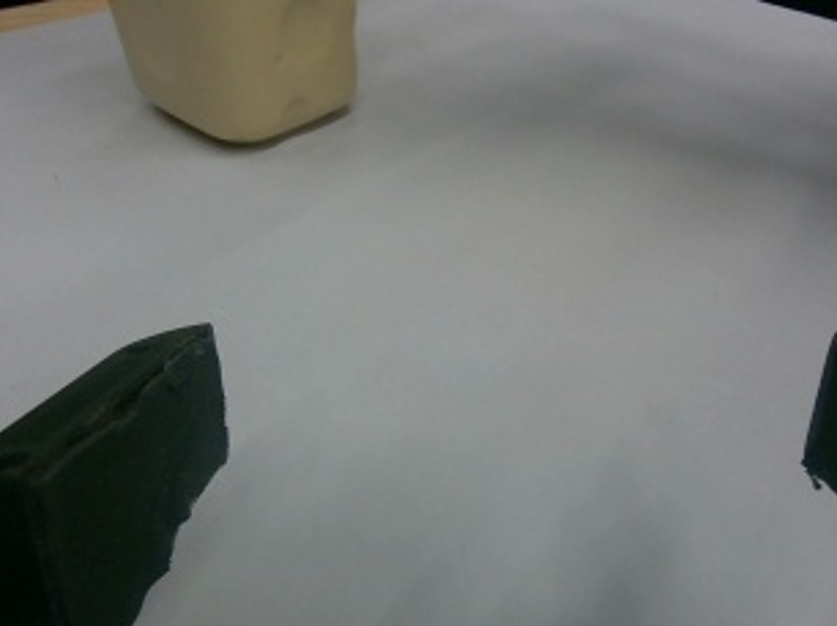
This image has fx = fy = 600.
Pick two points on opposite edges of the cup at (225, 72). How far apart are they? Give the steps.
Real span ≈ 9.7 cm
Endpoints: (132, 72), (356, 72)
Span in the image = 356 − 132 = 224 px
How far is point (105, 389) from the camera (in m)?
0.07
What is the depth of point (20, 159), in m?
0.24
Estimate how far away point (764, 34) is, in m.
0.45
